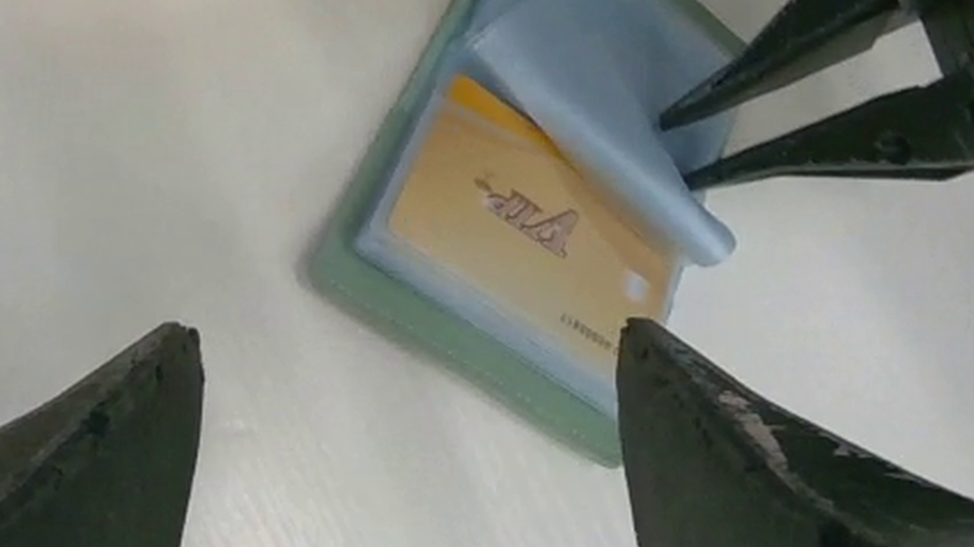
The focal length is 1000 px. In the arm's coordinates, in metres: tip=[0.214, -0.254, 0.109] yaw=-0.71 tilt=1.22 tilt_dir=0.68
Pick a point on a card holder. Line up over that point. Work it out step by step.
Card holder: pixel (577, 33)
Going straight down, the gripper lands at: (230, 414)
Error right in the image ≈ 0.096 m
Error up in the image ≈ 0.113 m
Image right, in the arm's axes = (cos(yaw), sin(yaw)) = (cos(-0.71), sin(-0.71)) = (0.758, -0.652)
Image up, in the arm's axes = (-sin(yaw), cos(yaw)) = (0.652, 0.758)
Move = error right × image right + error up × image up = 0.096 × (0.758, -0.652) + 0.113 × (0.652, 0.758) = (0.146, 0.023) m
Goal = tip + move = (0.214, -0.254) + (0.146, 0.023) = (0.360, -0.231) m
Distance to move = √(0.146² + 0.023²) = 0.148 m
Already lined up (within 0.02 m)? 0.148 ≥ 0.02, so no
